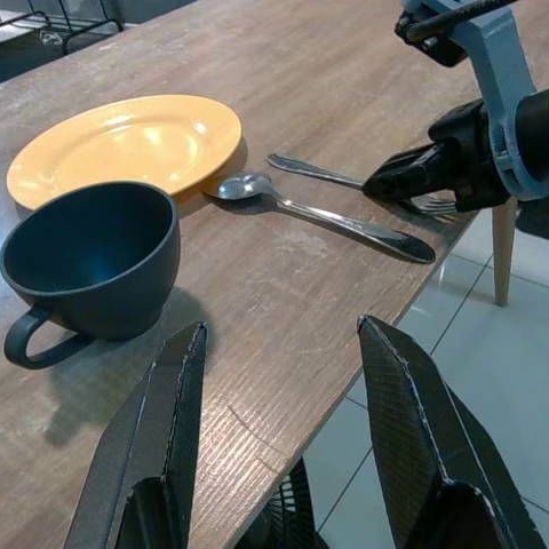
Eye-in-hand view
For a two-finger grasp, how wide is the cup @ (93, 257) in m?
Approx. 0.082 m

